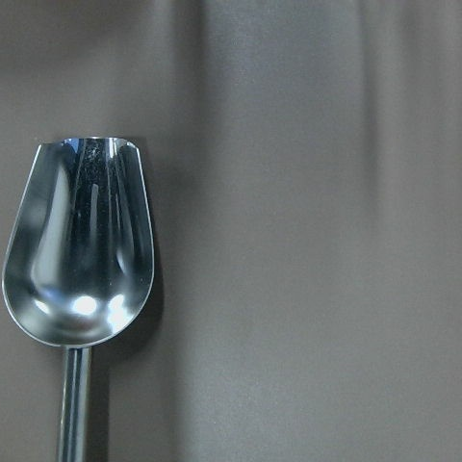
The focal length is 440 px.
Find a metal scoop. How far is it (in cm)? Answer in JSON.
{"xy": [78, 271], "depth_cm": 29.0}
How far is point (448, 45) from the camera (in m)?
0.329
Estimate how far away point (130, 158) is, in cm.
31.2
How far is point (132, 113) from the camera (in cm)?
32.5
